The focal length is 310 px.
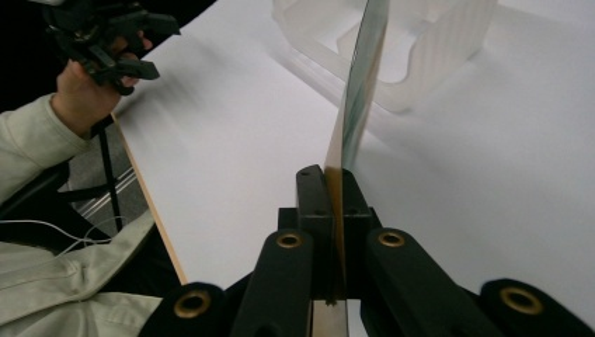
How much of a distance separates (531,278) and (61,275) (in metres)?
0.468

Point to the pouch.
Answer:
[358,90]

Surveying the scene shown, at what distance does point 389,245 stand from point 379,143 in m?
0.251

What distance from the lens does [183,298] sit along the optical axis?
5.6cm

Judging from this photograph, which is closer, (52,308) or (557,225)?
(557,225)

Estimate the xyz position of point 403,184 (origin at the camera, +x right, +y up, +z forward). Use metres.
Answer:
(0.098, -0.015, 0.281)

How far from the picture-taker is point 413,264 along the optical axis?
0.062 m

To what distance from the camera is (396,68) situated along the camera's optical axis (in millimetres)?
348

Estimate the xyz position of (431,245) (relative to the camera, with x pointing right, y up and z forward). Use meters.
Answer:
(0.110, -0.063, 0.248)

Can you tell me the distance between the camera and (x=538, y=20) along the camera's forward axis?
1.024ft

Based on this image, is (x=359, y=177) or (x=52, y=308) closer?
(x=359, y=177)

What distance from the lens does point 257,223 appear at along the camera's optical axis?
31.3 cm

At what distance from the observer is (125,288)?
368mm

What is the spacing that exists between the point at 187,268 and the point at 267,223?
0.318ft

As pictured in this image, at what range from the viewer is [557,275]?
212 millimetres

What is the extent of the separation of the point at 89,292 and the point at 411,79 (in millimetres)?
412

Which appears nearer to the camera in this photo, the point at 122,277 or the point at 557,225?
the point at 557,225

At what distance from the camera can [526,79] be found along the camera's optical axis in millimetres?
287
